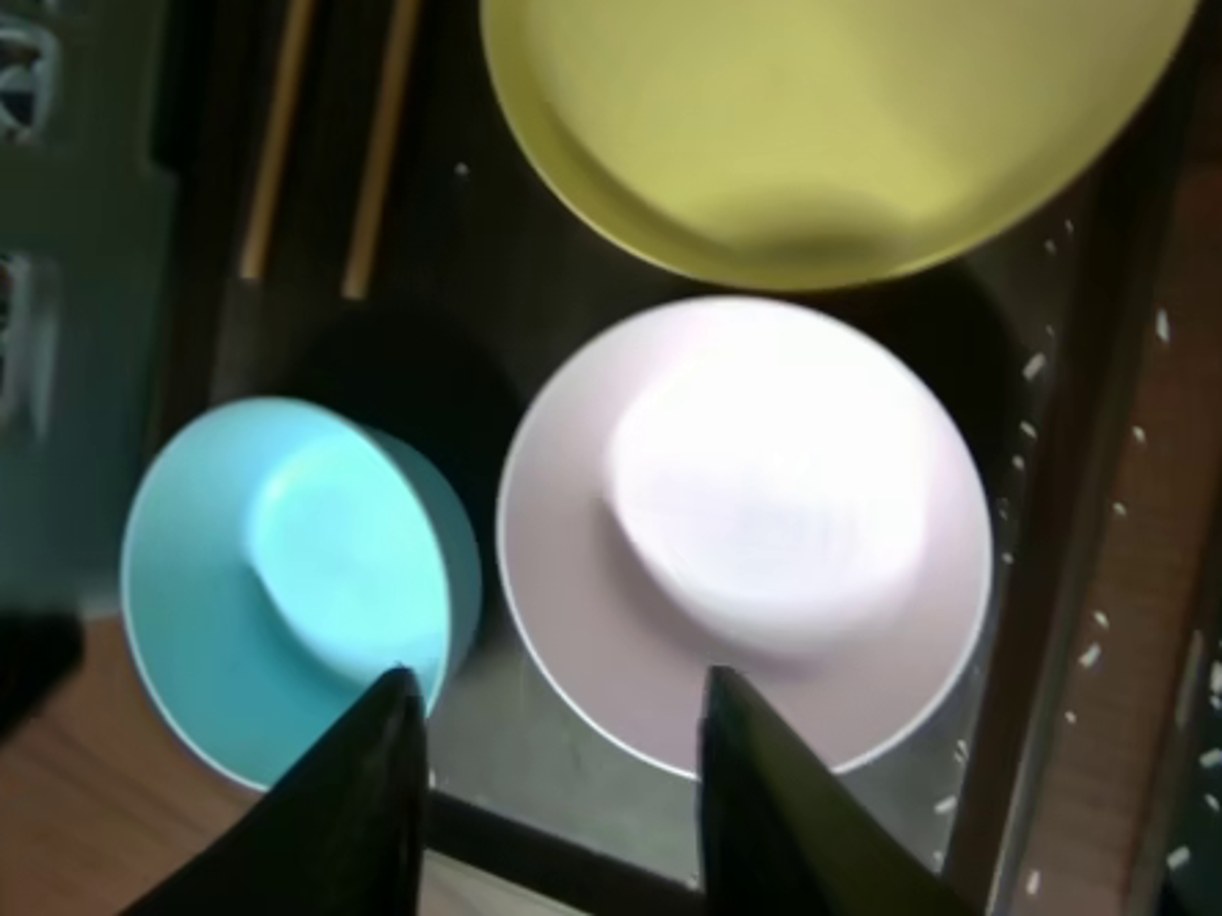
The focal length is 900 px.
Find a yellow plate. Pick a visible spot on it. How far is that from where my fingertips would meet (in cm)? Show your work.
Where the fingertips would meet: at (548, 744), depth: about 9.5 cm
Yellow plate: at (807, 100), depth: about 24.9 cm
Forward = object depth - fingertip depth = 24.9 - 9.5 = 15.4 cm
Right of the fingertips: about 7.2 cm
Down from the fingertips: about -12.4 cm
Distance = sqrt(forward^2 + right^2 + down^2) = sqrt(15.4^2 + 7.2^2 + (-12.4)^2) = 21.0 cm
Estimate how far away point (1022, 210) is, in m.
0.22
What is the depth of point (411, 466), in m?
0.27
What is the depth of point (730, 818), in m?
0.08
